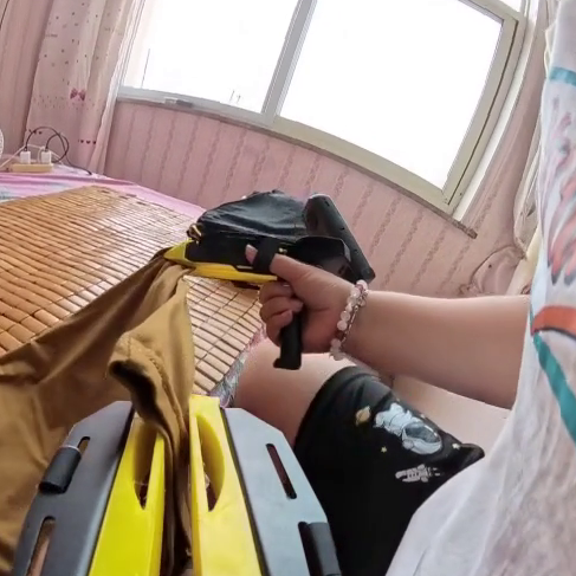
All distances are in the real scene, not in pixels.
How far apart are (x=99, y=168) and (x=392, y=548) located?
1967 millimetres

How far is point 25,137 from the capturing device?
5.004ft

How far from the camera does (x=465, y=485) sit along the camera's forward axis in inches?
8.22

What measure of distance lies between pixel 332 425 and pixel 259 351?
0.158 metres

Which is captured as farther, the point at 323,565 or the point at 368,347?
the point at 368,347

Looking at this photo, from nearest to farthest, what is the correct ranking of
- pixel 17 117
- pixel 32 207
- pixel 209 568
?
pixel 209 568 < pixel 32 207 < pixel 17 117

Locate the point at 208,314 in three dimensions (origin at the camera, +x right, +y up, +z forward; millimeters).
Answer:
(-130, -41, 543)

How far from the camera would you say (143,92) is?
161.6 cm

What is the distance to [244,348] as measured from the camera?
1.638 ft

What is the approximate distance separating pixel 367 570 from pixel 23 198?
1.093m

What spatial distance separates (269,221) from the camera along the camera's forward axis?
0.811 metres

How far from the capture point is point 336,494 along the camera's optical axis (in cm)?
25.7

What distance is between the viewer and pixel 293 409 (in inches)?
13.32

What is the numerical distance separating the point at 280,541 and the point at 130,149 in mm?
1965

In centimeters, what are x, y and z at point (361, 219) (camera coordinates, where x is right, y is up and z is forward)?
(34.2, 32.0, 157.6)

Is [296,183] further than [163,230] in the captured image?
Yes

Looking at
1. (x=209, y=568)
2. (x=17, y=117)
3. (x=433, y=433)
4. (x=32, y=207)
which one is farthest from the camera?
(x=17, y=117)

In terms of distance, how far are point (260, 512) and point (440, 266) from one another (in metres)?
1.670

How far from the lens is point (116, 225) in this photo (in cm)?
76.1

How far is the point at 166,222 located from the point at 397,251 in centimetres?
108.0

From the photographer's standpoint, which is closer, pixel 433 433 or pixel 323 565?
pixel 323 565

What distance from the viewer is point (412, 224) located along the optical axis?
1.544m

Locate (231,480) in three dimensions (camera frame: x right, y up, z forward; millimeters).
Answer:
(-13, -49, 75)
